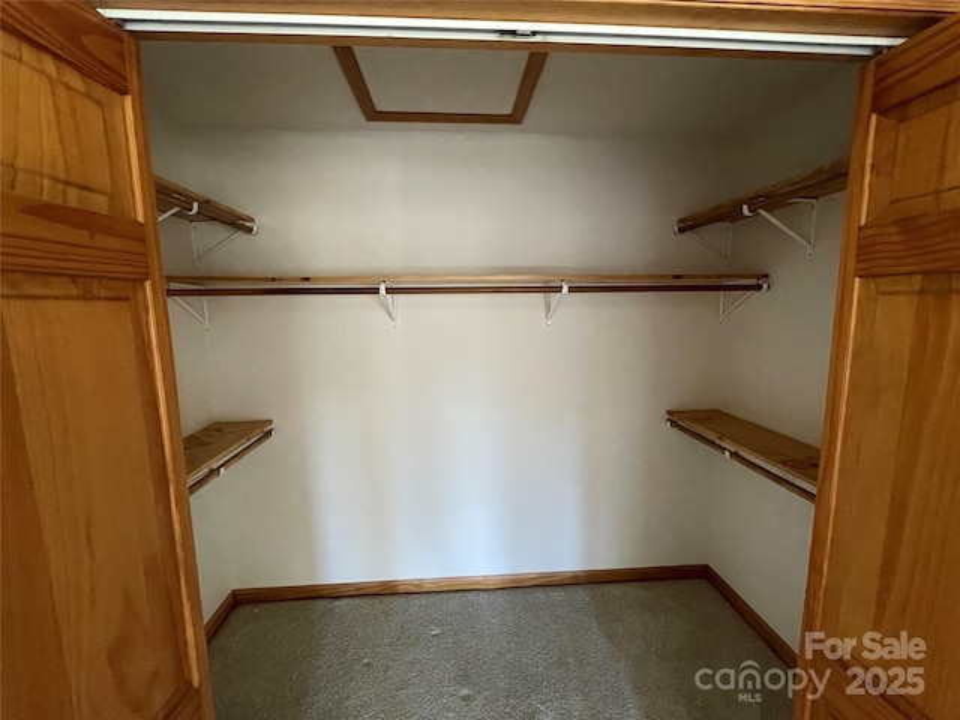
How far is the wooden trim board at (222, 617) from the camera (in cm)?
228.9
